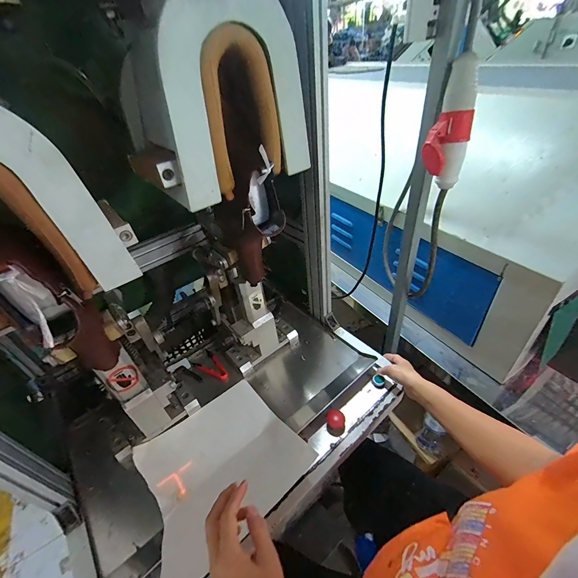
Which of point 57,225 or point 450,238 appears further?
point 450,238

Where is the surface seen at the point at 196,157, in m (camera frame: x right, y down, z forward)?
(-0.109, -0.155, 0.354)

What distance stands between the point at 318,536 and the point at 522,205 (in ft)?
2.685

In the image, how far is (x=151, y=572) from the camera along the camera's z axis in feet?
1.565

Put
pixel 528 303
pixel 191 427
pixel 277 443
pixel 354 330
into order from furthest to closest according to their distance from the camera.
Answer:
1. pixel 354 330
2. pixel 191 427
3. pixel 528 303
4. pixel 277 443

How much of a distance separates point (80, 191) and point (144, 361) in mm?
410

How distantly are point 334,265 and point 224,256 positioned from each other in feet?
2.389

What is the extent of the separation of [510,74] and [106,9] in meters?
1.266

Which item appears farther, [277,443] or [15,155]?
[277,443]

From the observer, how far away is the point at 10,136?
25.4cm

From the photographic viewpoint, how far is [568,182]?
1.840ft

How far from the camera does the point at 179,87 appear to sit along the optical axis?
31.1 centimetres

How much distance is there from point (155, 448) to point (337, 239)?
2.907 ft

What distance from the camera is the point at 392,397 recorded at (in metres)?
0.665

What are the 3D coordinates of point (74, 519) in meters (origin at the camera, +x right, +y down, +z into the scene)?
(-0.383, 0.411, 0.536)

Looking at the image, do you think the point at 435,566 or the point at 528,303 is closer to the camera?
the point at 435,566

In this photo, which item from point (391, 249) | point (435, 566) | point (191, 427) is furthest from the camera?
point (391, 249)

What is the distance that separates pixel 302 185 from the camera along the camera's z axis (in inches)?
24.79

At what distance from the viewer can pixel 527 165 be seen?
0.635m

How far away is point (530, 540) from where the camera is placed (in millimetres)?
244

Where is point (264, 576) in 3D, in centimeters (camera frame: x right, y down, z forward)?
(-2.5, 29.5, 30.8)

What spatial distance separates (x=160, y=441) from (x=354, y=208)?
2.803ft

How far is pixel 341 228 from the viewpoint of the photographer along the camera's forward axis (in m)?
1.113
